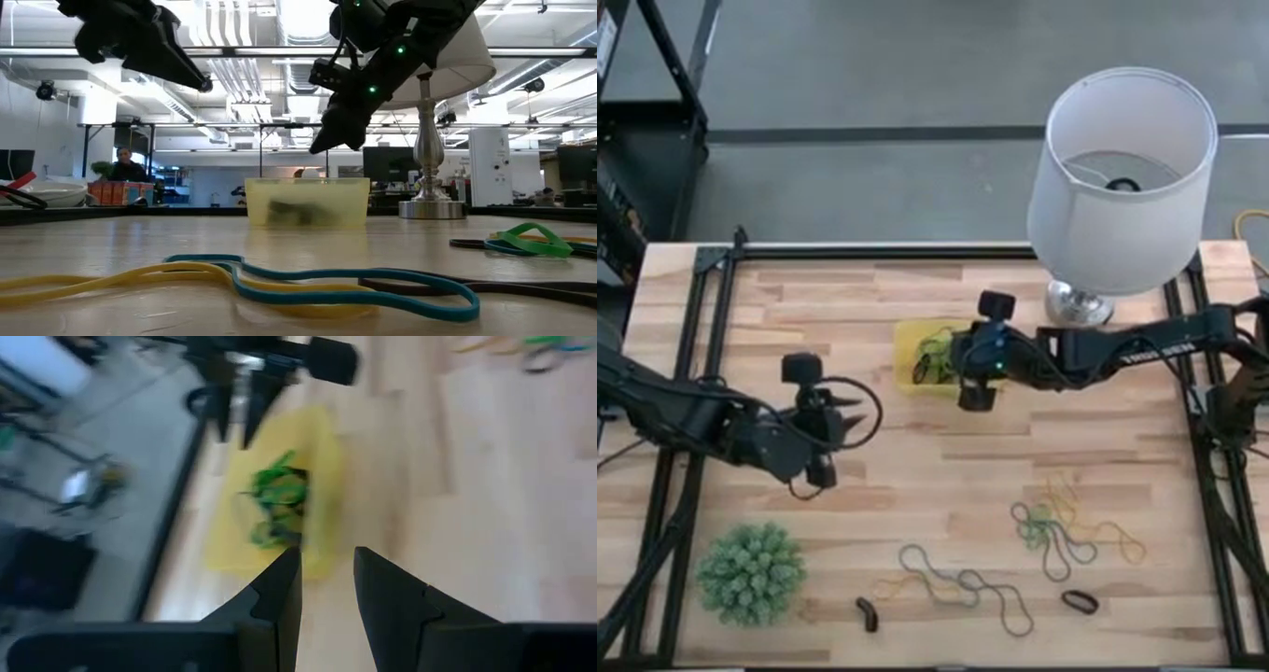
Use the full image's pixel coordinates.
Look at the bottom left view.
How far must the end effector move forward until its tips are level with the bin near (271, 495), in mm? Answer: The bin near (271, 495) is 245 millimeters ahead.
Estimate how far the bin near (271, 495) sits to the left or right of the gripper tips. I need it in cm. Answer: Looks like 4.7 centimeters left.
